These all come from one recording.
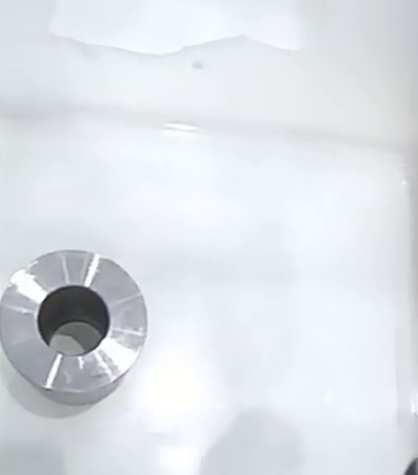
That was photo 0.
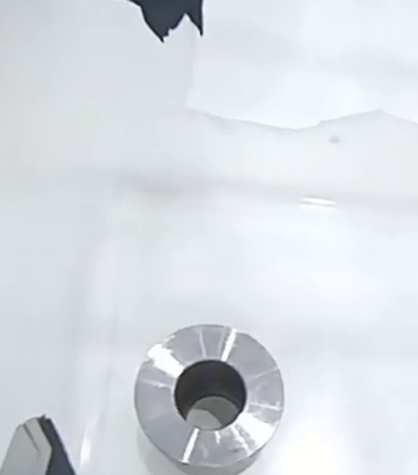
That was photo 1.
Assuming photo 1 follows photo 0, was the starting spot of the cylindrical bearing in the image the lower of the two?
no
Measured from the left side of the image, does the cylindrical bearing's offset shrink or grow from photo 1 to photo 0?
shrink
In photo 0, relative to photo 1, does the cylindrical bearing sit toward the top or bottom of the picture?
top
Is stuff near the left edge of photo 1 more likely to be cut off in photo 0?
yes
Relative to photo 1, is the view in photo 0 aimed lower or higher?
lower
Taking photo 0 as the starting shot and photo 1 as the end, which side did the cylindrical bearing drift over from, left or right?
left
